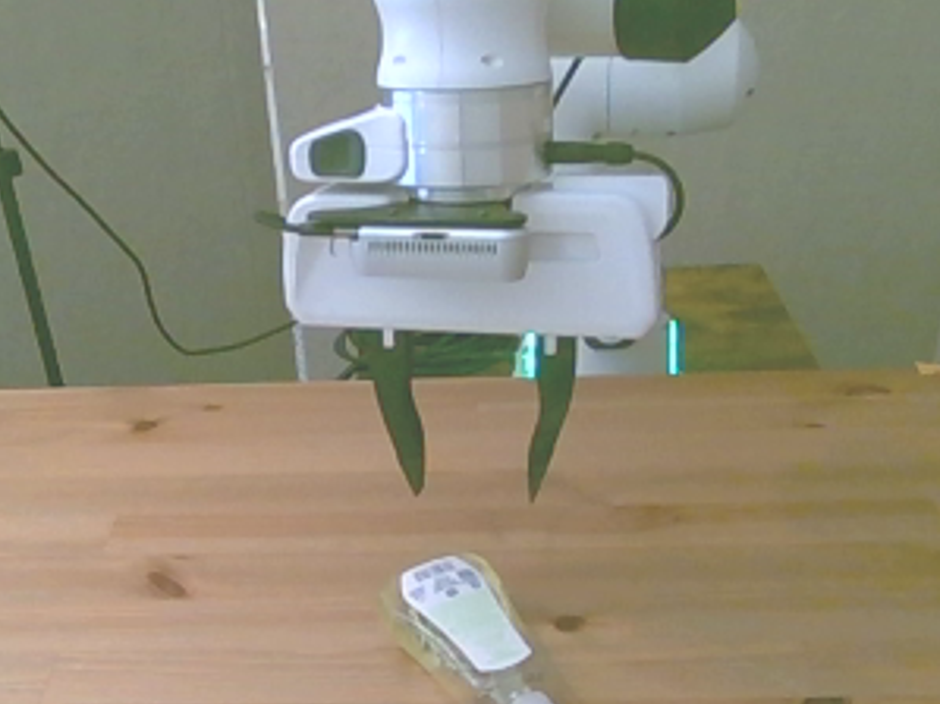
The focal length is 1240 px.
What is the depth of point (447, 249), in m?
0.64
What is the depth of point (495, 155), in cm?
59.3
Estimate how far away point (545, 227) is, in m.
0.62
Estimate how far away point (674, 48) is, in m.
0.64
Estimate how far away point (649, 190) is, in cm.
61.2
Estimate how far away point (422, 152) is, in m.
0.60
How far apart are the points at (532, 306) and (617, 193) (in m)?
0.07
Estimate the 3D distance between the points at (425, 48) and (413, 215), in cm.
8.7
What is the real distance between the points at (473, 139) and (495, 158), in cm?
1.4
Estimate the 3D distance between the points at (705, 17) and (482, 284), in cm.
17.5
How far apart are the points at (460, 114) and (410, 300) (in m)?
0.11
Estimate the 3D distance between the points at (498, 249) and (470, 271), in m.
0.02
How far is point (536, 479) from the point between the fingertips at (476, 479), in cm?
3.9
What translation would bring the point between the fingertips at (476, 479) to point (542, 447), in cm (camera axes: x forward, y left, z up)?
-3.1, -3.4, 1.7
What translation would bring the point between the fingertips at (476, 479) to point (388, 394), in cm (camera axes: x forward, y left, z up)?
-1.8, 5.0, 4.7
